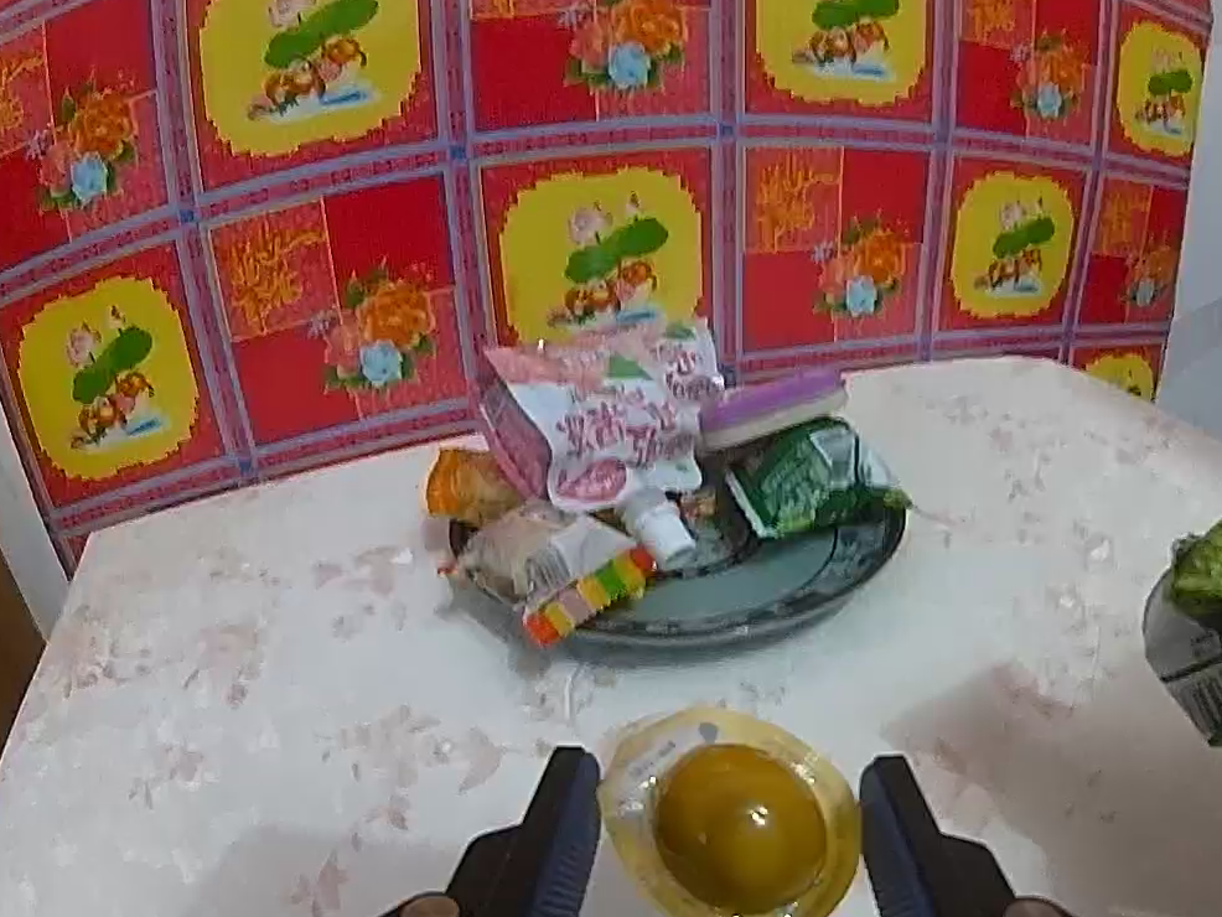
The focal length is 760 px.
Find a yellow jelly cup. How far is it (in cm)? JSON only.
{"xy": [709, 793], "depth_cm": 10.8}
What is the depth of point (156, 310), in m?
0.302
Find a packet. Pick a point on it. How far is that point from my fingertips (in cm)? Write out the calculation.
Where the fingertips would meet: pixel (721, 771), depth ≈ 13.1 cm
Packet: pixel (813, 475), depth ≈ 27.3 cm
Forward = object depth - fingertip depth = 27.3 - 13.1 = 14.2 cm
Right of the fingertips ≈ 3.3 cm
Down from the fingertips ≈ -7.0 cm
Total distance = √(forward² + right² + down²) = √(14.2² + 3.3² + (-7.0)²) = 16.2 cm
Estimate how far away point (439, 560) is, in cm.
29.3
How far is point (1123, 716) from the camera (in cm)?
21.6
